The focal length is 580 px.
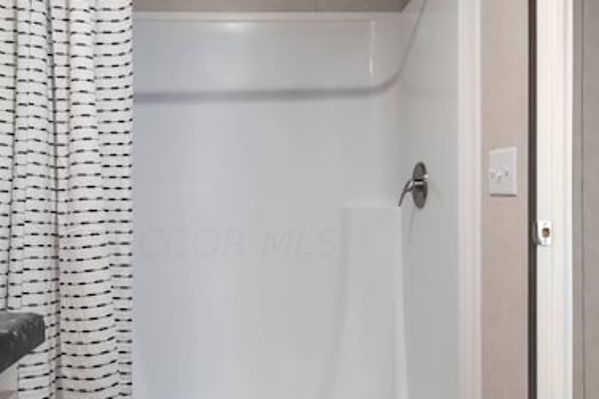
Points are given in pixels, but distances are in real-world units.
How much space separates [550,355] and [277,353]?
1329 millimetres

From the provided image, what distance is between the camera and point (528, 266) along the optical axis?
1431 mm

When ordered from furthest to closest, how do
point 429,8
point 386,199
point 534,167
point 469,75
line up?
point 386,199, point 429,8, point 469,75, point 534,167

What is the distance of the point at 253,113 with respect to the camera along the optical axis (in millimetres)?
2514

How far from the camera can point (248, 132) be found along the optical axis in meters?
2.51

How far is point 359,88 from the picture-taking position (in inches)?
101

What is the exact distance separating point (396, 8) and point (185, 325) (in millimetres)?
1642

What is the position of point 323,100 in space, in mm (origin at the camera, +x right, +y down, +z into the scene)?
(95, -420, 2545)

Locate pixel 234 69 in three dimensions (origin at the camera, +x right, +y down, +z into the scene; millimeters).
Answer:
(-285, -556, 2505)

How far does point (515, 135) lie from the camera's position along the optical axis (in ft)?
4.96

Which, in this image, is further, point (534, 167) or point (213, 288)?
point (213, 288)

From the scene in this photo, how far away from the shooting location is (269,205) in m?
2.50

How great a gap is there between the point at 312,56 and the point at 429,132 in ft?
2.35

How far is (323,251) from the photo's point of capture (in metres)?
2.51

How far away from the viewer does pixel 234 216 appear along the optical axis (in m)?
2.48

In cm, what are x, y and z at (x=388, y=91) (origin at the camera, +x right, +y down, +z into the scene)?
(37, -45, 254)

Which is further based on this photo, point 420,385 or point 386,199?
point 386,199

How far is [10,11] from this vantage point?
1.58m

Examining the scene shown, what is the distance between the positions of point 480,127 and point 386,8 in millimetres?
1073

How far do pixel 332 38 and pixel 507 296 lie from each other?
143 centimetres

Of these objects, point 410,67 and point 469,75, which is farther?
point 410,67

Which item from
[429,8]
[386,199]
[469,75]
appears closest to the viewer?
[469,75]

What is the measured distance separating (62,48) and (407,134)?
1345 mm
